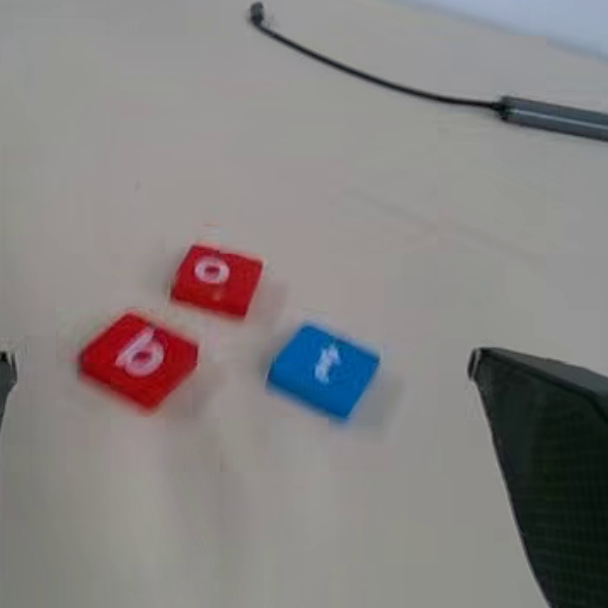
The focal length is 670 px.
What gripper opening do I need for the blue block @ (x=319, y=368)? Looks like 33 mm.
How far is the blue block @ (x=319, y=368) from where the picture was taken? About 247 mm.
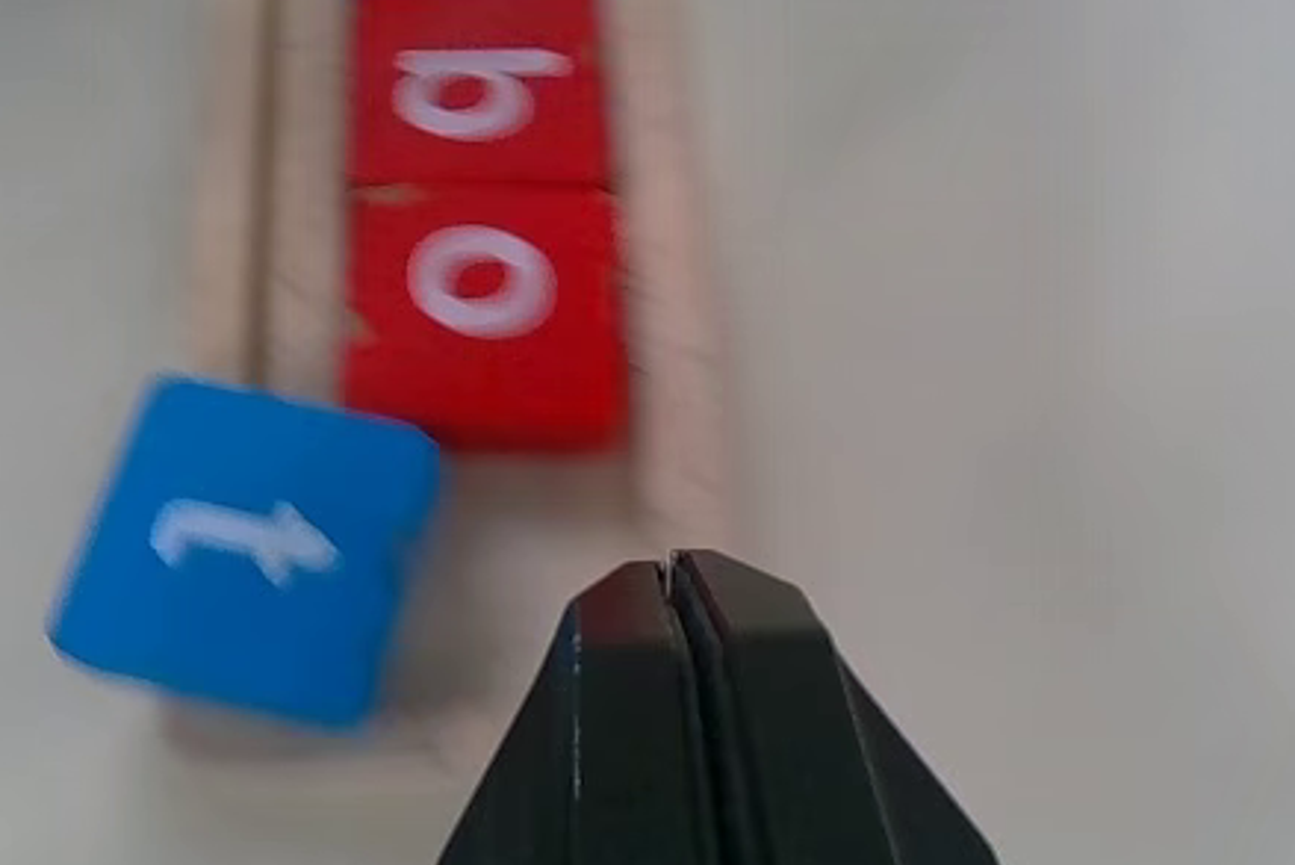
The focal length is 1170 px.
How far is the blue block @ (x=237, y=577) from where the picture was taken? About 110 mm.
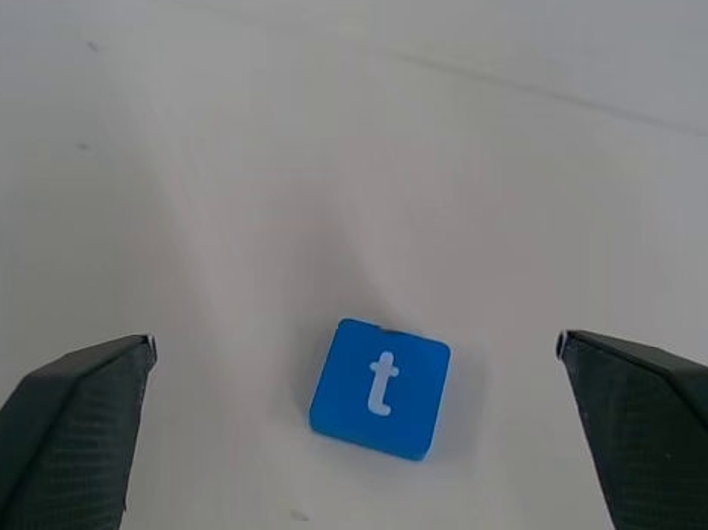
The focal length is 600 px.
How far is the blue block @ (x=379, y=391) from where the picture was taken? About 161 mm.
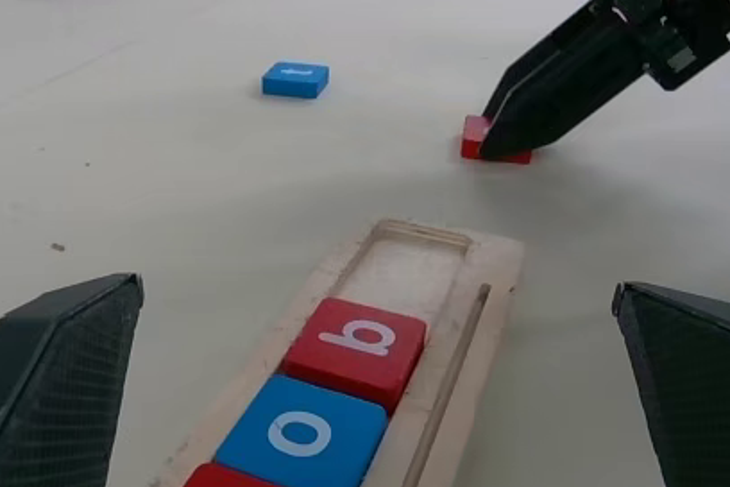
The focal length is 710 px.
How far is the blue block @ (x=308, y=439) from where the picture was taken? About 148 mm.
